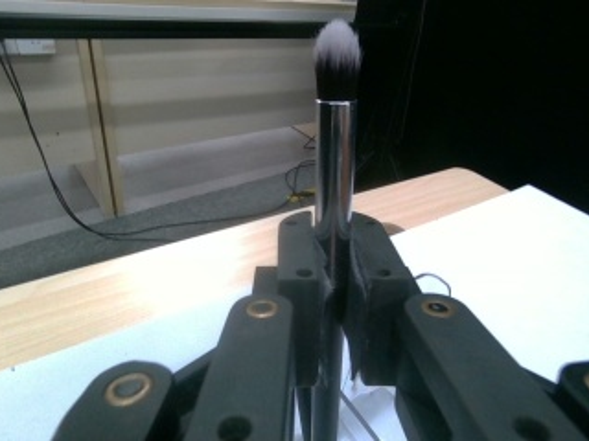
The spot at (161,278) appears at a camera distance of 34.5cm.
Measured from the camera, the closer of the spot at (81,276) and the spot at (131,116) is the spot at (81,276).
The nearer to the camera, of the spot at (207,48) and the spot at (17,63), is the spot at (17,63).
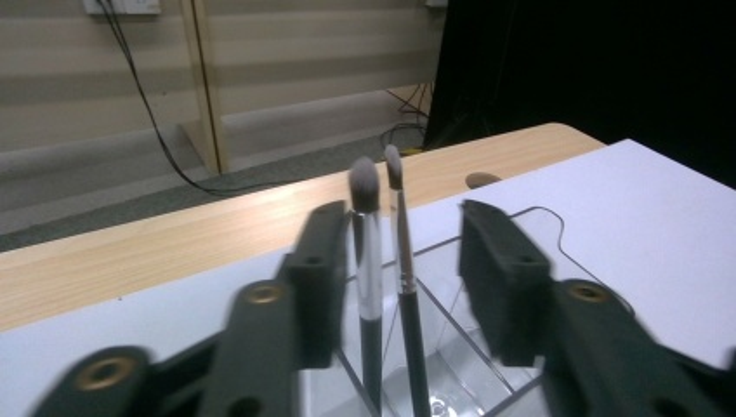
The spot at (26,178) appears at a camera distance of 119.6cm.
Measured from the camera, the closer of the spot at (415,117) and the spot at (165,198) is the spot at (165,198).
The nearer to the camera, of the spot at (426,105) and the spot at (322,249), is the spot at (322,249).
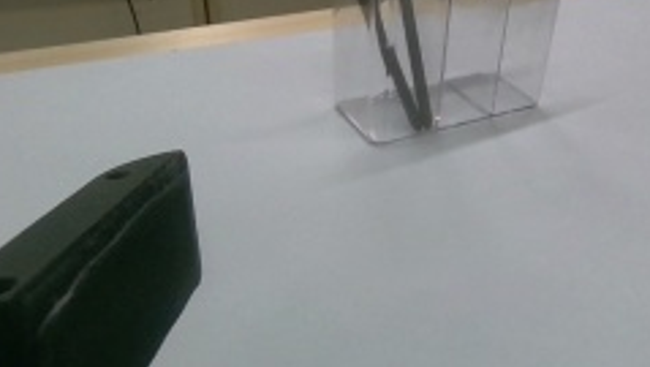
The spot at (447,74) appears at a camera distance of 32.6cm.
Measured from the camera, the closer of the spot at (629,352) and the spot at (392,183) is the spot at (629,352).
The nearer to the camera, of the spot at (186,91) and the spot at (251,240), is the spot at (251,240).
